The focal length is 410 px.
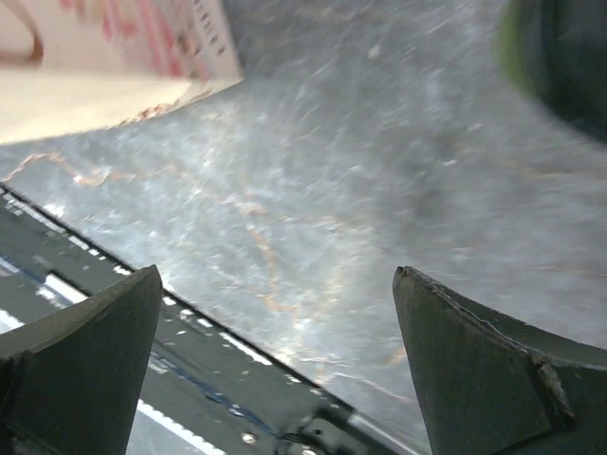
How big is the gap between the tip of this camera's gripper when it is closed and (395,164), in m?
0.14

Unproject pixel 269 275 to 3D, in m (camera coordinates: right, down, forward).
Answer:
(-0.025, 0.035, 0.302)

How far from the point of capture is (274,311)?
1.021ft

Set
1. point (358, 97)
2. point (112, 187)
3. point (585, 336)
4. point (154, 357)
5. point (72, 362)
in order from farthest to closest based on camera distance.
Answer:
point (154, 357), point (112, 187), point (585, 336), point (358, 97), point (72, 362)

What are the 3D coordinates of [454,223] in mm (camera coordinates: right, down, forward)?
(95, -3, 263)

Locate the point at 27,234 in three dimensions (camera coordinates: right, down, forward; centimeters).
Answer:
(-23.6, 0.6, 33.5)

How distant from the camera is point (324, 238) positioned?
0.931 ft

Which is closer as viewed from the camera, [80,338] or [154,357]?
[80,338]

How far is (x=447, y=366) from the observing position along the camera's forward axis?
0.10 meters

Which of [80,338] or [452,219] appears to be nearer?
[80,338]

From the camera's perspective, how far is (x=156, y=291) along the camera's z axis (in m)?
0.14

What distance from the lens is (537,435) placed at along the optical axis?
7.0 centimetres

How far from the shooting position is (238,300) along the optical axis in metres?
0.31

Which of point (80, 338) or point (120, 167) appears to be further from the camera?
point (120, 167)

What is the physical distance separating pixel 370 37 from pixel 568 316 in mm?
213

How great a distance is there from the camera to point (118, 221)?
313 millimetres

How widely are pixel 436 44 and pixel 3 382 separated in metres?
0.24

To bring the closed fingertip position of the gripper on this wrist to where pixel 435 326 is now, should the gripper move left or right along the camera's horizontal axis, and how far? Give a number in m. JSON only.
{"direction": "right", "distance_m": 0.045}

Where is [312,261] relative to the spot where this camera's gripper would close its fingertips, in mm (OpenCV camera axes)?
(16, 7, 142)

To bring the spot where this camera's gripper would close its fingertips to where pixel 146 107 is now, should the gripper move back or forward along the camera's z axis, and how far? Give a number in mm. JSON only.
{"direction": "forward", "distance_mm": 71}

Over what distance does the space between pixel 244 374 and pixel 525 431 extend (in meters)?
0.29

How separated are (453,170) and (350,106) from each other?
7.4cm

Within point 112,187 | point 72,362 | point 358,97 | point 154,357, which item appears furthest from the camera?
point 154,357

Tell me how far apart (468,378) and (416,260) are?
0.613 ft

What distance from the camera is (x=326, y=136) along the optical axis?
261 mm

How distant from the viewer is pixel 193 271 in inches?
12.38
